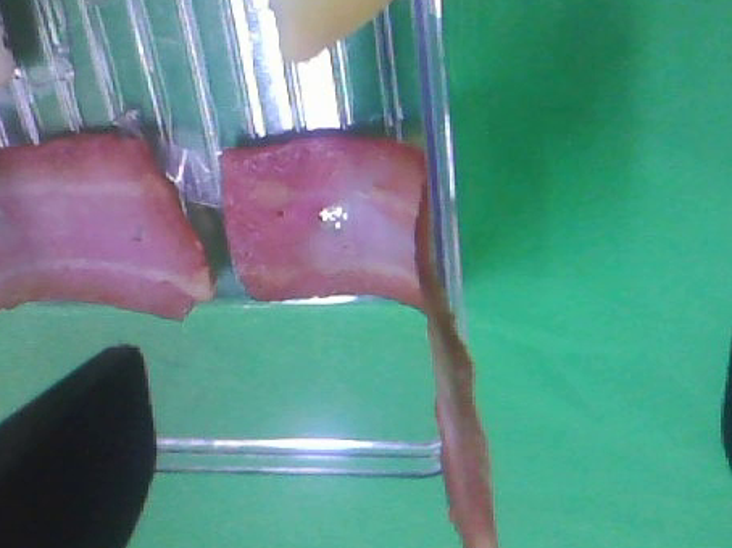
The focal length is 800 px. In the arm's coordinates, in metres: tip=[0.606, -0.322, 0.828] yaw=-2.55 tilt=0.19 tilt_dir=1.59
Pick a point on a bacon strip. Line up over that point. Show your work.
Bacon strip: pixel (74, 218)
Going straight down, the gripper lands at: (425, 389)
Error right in the image ≈ -0.092 m
Error up in the image ≈ -0.022 m, after correcting for the viewing angle (in raw pixels, the point is above the landing spot)
Image right, in the arm's axes = (cos(yaw), sin(yaw)) = (cos(-2.55), sin(-2.55)) = (-0.830, -0.558)
Image up, in the arm's axes = (-sin(yaw), cos(yaw)) = (0.558, -0.830)
Move = error right × image right + error up × image up = -0.092 × (-0.830, -0.558) + (-0.022) × (0.558, -0.830) = (0.064, 0.070) m
Target = tip + move = (0.606, -0.322) + (0.064, 0.070) = (0.670, -0.252) m
Length of the move = √(0.064² + 0.070²) = 0.095 m
Lined up before the move (within 0.02 m)? 0.095 ≥ 0.02, so no
